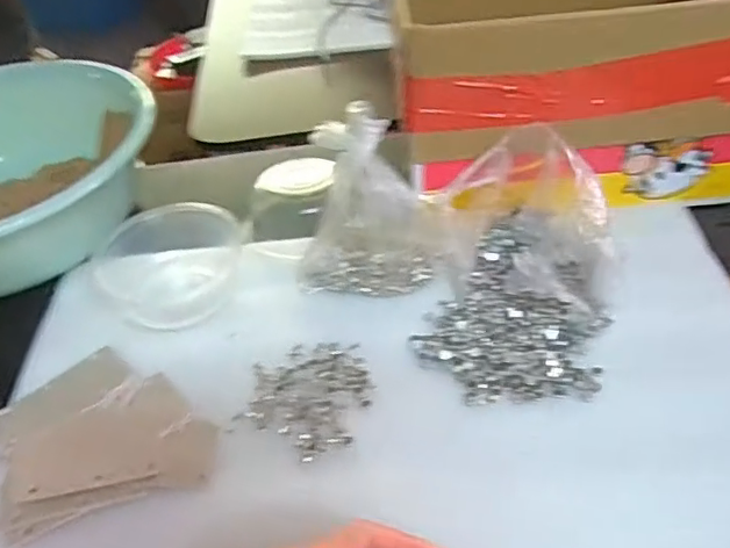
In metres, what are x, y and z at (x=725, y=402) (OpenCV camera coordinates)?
(0.221, 0.079, 0.418)

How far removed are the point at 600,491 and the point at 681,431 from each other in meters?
0.065

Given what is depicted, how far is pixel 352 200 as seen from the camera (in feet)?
1.655

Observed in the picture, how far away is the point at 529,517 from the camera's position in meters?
0.385

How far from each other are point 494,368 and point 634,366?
0.296 feet

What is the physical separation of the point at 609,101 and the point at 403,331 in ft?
0.770

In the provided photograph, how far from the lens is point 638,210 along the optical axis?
1.839 feet

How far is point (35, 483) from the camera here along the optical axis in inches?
15.94

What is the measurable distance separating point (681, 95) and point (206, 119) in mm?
576

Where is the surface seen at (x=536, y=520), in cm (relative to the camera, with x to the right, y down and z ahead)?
(9.6, 13.9, 38.3)

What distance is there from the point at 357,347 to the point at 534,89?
9.00 inches

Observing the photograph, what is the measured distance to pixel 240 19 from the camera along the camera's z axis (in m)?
1.106

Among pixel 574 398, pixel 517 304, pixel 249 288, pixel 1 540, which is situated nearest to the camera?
pixel 1 540

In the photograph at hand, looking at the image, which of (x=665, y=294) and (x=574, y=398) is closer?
(x=574, y=398)

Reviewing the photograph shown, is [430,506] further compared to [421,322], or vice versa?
[421,322]

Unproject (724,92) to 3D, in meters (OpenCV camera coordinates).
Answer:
(0.272, -0.138, 0.516)

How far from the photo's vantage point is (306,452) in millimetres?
424

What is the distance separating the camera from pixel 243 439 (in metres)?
0.435

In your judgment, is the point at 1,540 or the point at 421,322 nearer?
the point at 1,540

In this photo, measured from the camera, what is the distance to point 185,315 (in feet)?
1.727

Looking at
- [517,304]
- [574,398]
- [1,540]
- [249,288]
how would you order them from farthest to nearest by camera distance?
1. [249,288]
2. [517,304]
3. [574,398]
4. [1,540]

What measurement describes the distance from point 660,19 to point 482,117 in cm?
14.3

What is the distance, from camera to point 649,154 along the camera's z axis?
0.554 meters
